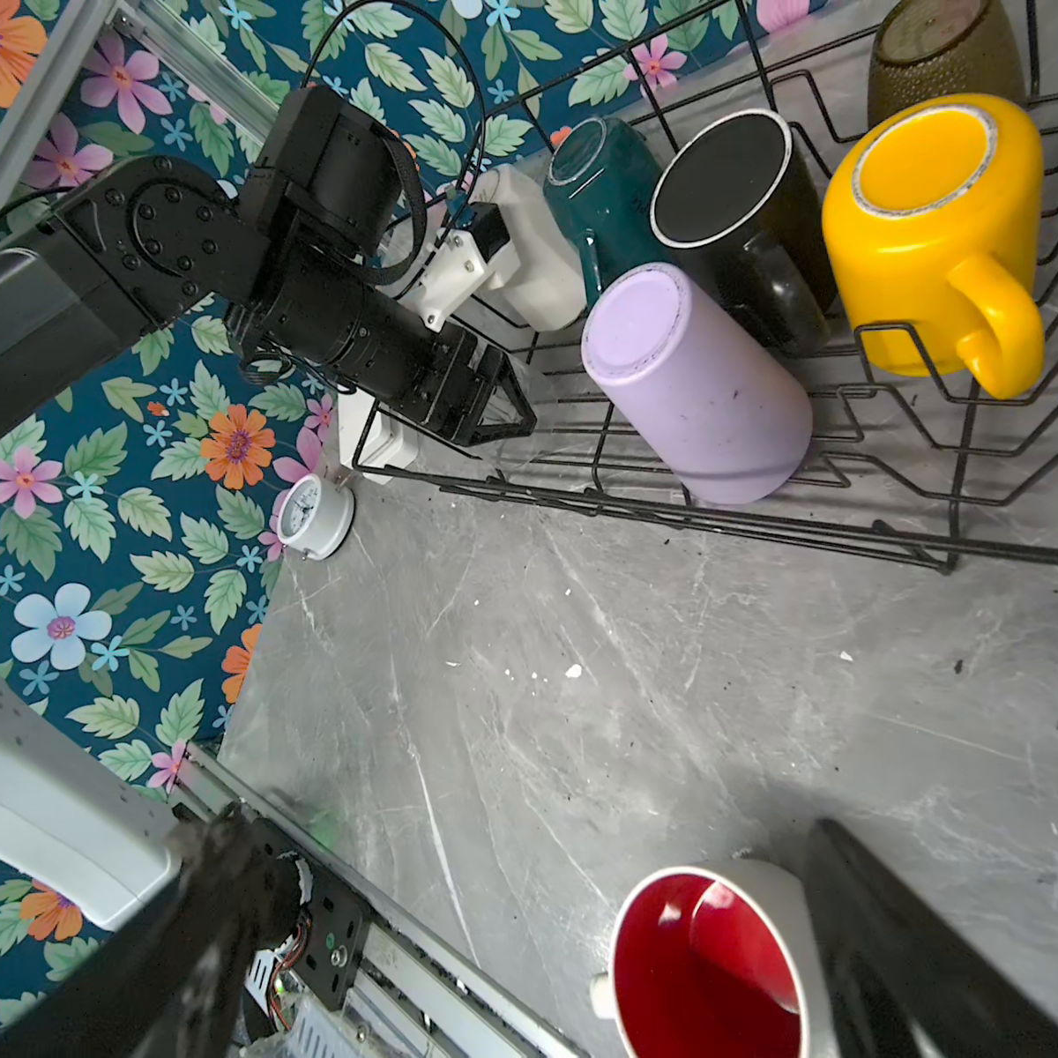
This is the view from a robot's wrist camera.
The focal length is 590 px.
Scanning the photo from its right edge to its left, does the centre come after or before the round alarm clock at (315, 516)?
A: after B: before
B

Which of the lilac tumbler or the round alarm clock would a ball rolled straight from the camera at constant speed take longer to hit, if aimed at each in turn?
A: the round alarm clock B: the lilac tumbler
A

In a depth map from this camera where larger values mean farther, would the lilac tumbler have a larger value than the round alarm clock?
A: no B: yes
A

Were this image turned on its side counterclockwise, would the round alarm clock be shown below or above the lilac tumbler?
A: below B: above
A

